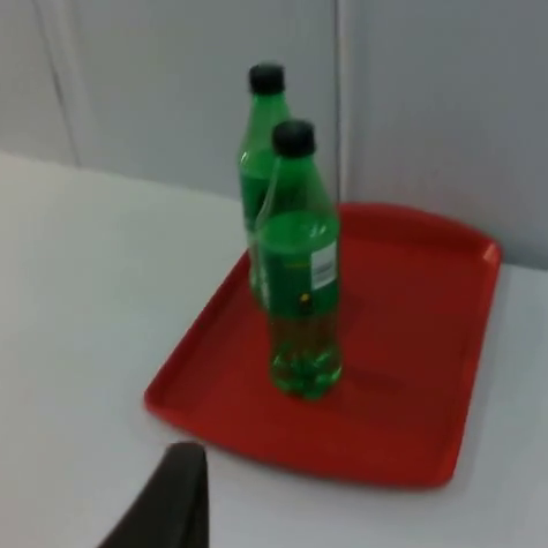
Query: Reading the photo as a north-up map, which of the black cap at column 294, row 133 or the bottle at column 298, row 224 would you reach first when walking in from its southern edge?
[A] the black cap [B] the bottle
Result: B
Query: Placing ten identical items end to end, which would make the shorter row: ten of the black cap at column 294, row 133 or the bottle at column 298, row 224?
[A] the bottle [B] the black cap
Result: B
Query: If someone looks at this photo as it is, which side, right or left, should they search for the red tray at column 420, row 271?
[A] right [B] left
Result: A
